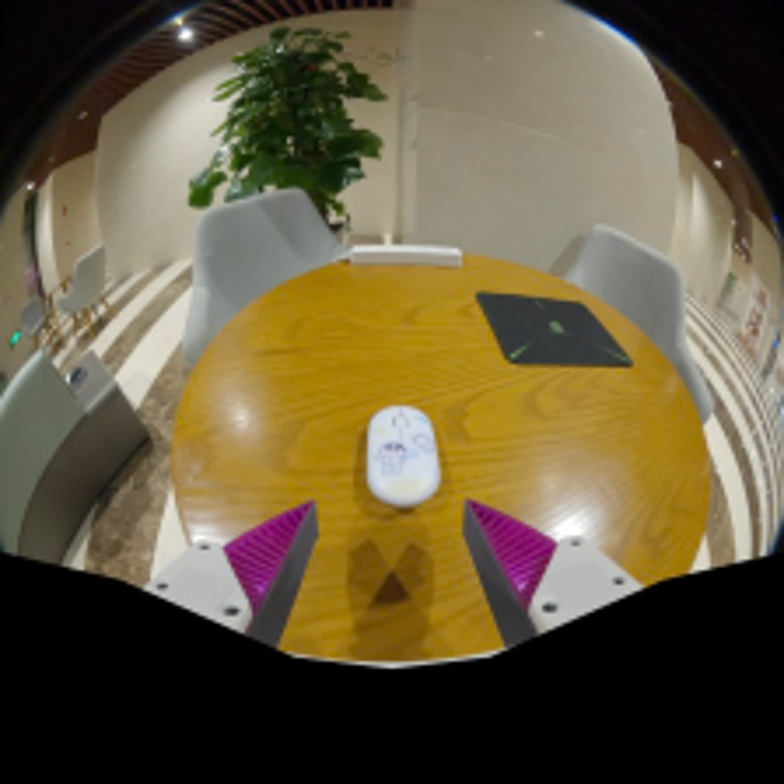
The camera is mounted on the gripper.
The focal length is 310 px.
- required jaw opening for the white mouse: 55 millimetres
- the leafy green plant at x=323, y=148–the white mouse at x=404, y=470 distance: 1655 millimetres
- depth at the white mouse: 239 millimetres
- the leafy green plant observed depth: 1176 millimetres
